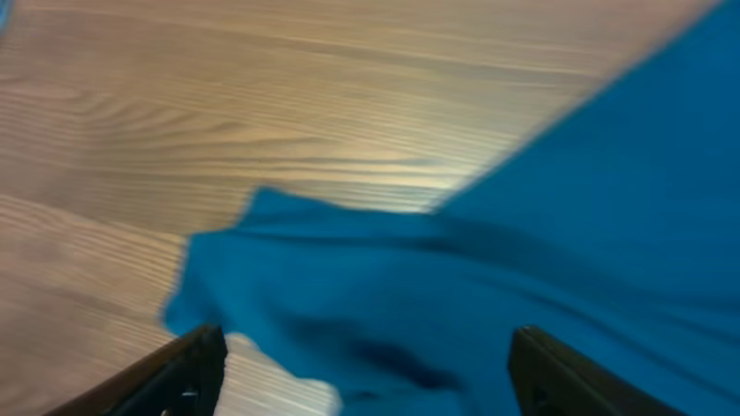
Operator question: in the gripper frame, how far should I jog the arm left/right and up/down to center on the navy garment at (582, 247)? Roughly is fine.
right: 17 cm / down: 8 cm
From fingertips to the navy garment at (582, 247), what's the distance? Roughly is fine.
about 26 cm
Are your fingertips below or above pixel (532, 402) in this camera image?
above
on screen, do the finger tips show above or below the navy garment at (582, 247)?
below
